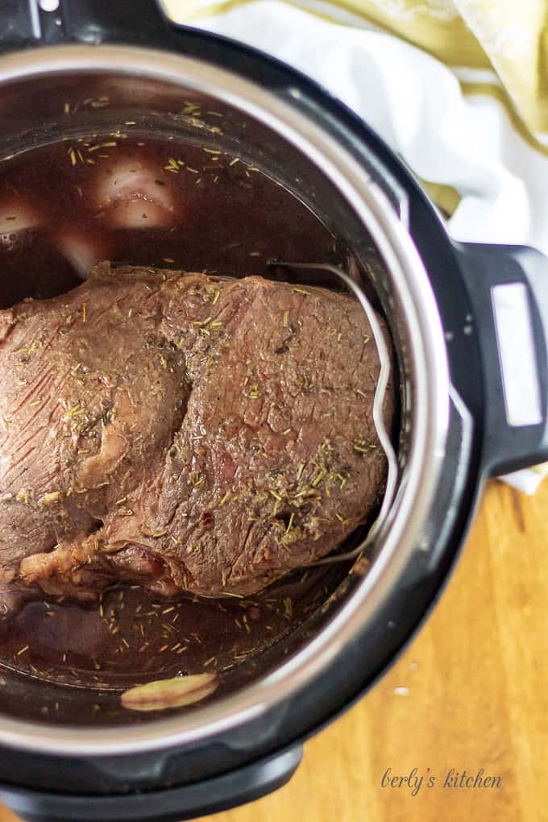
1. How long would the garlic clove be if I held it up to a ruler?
About 3.4 cm.
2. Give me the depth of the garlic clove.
About 39.3 cm.
